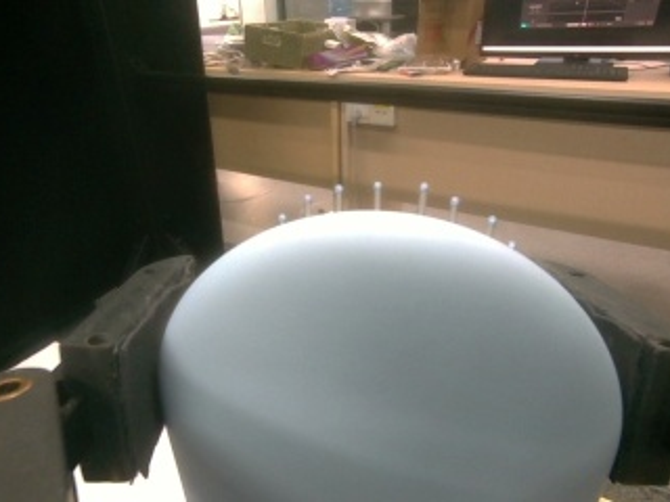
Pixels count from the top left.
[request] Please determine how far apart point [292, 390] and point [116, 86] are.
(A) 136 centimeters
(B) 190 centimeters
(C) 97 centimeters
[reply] (A) 136 centimeters
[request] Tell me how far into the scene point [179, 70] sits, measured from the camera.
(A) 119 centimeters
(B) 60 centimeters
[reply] (A) 119 centimeters
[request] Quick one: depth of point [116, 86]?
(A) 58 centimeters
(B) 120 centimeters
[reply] (B) 120 centimeters
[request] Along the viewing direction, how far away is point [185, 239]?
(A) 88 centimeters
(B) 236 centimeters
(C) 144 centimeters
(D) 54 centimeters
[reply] (C) 144 centimeters
